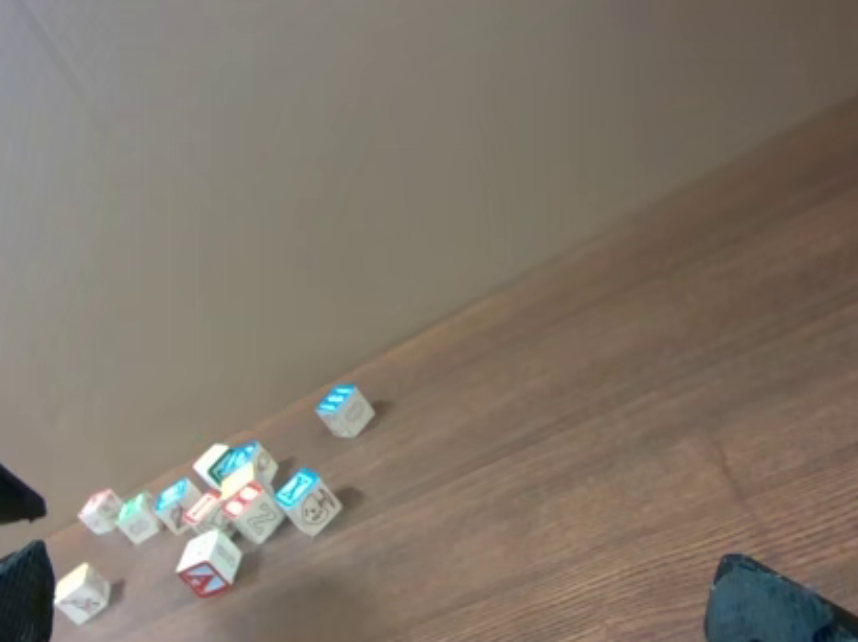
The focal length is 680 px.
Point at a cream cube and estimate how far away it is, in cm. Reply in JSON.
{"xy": [82, 588], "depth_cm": 54.1}
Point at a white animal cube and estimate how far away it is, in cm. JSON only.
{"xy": [306, 496], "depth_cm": 45.9}
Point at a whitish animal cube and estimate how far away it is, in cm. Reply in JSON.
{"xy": [342, 410], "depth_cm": 54.5}
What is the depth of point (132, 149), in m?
0.576
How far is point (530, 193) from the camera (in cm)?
58.7
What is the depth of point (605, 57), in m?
0.537
